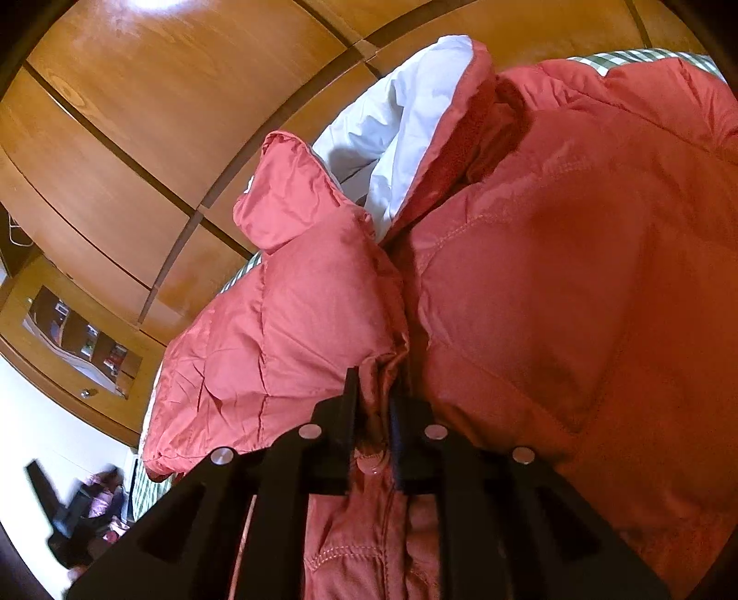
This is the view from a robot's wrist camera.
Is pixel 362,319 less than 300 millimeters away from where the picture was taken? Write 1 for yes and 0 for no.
1
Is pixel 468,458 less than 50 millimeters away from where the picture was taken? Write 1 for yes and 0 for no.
0
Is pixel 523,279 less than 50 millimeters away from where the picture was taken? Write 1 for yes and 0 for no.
0
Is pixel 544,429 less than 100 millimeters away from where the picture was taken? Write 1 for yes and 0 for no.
1
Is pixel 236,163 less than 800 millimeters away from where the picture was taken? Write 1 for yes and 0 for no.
1
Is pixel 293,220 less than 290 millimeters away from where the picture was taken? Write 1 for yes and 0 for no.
1
